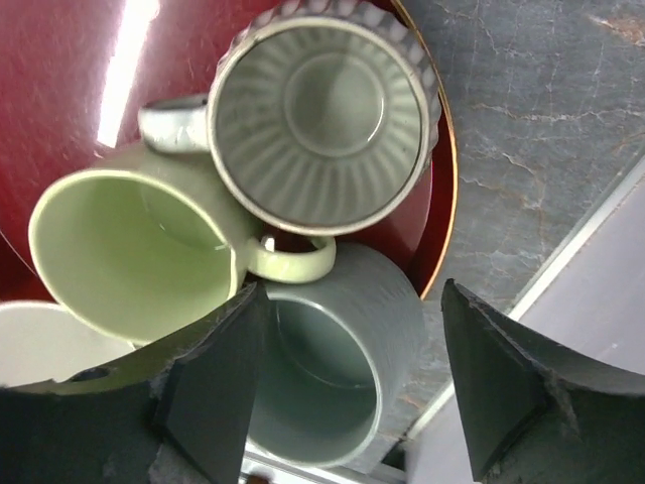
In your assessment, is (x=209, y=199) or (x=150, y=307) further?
(x=150, y=307)

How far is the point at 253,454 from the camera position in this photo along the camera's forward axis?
384 mm

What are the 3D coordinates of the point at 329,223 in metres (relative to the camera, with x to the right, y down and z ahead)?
(0.003, -0.008, 0.190)

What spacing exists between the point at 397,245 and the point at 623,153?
0.462ft

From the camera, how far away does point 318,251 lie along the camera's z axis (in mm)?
198

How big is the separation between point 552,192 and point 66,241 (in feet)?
0.845

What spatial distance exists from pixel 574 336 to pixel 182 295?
239 millimetres

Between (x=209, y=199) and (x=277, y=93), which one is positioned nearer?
(x=209, y=199)

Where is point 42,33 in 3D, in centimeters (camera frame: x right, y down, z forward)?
(-14.6, -11.0, 24.1)

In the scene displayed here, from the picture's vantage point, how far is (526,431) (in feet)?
0.238

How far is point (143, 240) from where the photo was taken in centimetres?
25.5

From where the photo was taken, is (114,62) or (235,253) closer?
(235,253)

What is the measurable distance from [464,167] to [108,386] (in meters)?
0.225

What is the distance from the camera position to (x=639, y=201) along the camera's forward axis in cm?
24.7

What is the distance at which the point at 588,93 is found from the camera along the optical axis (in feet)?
0.731

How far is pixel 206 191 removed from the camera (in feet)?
0.594

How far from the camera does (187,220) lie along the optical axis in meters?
0.270
